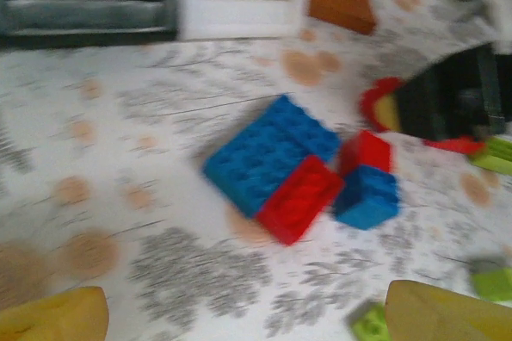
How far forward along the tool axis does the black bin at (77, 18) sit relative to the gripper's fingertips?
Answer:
162 millimetres
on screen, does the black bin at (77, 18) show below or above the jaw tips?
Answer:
Above
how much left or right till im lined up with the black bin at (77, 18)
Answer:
Left: 104 millimetres
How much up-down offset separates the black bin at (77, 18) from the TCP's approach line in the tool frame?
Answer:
Up: 71 millimetres
